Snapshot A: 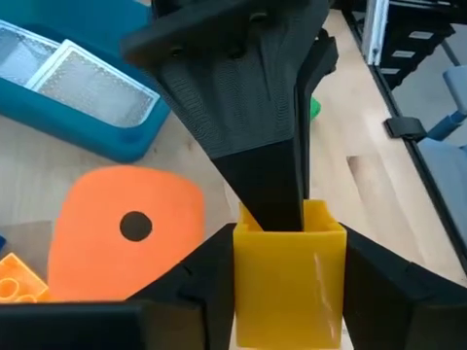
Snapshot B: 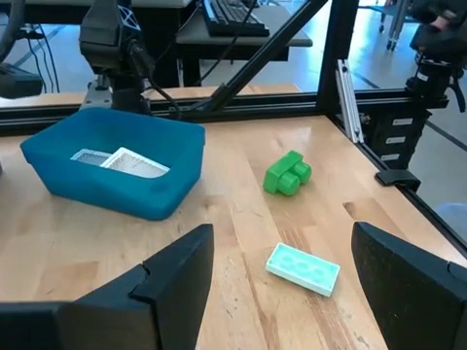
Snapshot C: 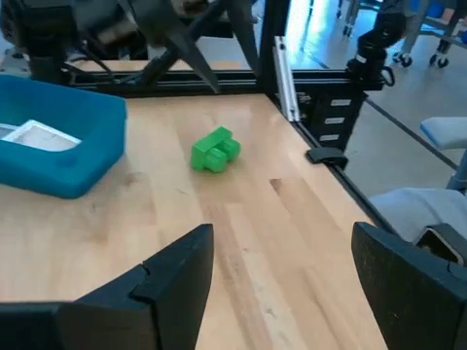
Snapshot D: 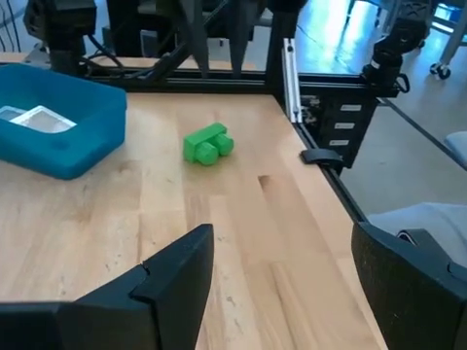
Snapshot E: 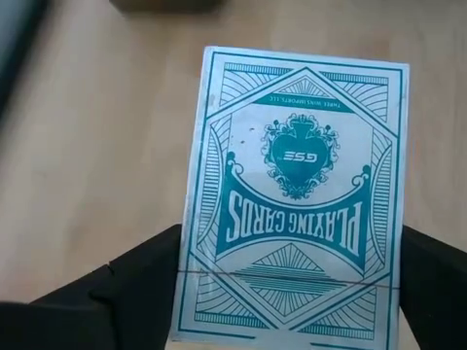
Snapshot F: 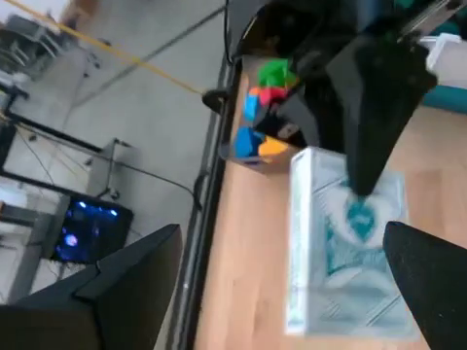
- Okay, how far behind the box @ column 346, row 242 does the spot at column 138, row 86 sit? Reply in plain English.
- by 3.241 m
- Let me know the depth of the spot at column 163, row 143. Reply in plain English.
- I'd estimate 2.588 m.
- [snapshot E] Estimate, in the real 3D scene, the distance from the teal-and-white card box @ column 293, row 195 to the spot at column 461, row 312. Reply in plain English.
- It's about 0.048 m.
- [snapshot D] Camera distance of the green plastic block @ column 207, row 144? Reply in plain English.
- It's 0.400 m away.
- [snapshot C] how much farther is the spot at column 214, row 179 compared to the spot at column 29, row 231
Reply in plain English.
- The spot at column 214, row 179 is farther by 0.083 m.
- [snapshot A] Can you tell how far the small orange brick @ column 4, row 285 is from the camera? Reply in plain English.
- 0.203 m or so.
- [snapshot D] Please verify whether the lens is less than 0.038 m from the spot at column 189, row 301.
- No
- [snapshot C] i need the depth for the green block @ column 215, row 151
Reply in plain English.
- About 0.387 m.
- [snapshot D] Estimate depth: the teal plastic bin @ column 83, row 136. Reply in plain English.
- That's 0.352 m.
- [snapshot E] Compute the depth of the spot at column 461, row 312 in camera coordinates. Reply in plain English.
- It's about 0.065 m away.
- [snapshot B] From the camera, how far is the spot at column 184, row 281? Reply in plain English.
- The depth is 0.076 m.
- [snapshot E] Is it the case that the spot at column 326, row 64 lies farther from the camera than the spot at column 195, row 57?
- No
